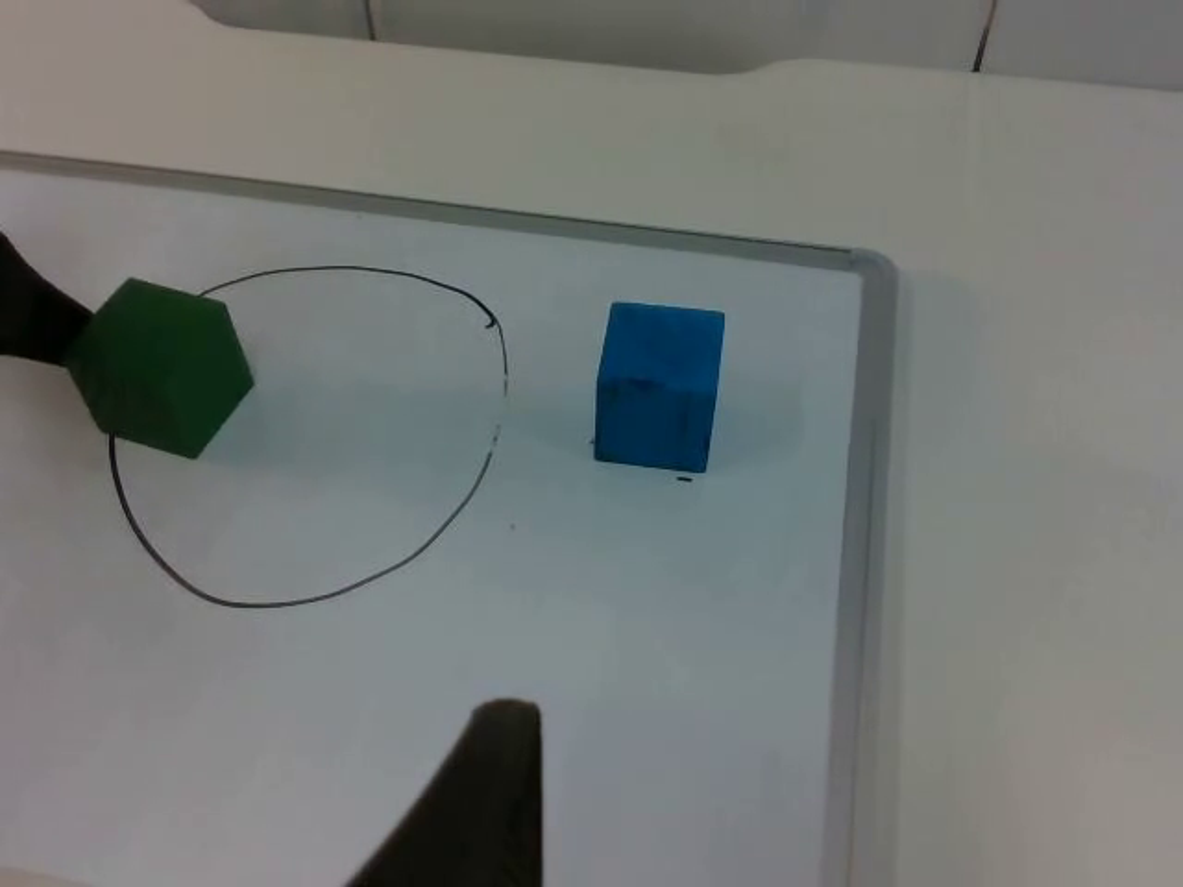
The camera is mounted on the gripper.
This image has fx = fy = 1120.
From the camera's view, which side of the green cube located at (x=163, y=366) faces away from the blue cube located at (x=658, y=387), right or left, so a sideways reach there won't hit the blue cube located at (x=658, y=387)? Left
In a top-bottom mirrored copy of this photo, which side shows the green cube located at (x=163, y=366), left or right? Left
